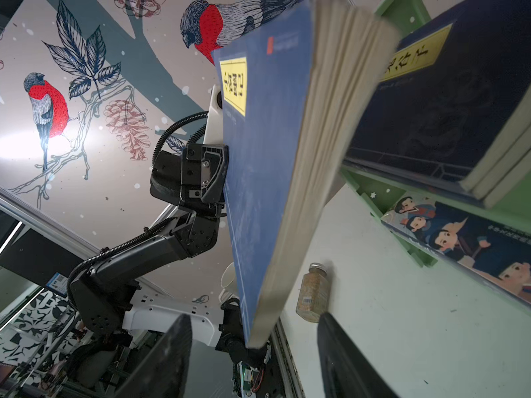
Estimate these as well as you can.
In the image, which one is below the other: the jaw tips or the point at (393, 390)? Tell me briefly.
In the image, the point at (393, 390) is below the jaw tips.
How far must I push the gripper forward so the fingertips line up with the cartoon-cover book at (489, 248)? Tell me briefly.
11.1 centimeters ahead.
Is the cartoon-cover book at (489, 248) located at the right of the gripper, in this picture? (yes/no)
yes
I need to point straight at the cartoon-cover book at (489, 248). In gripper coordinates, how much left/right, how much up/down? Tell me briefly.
It's 23.3 centimeters right and 5.5 centimeters down.
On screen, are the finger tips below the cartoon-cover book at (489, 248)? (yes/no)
Yes.
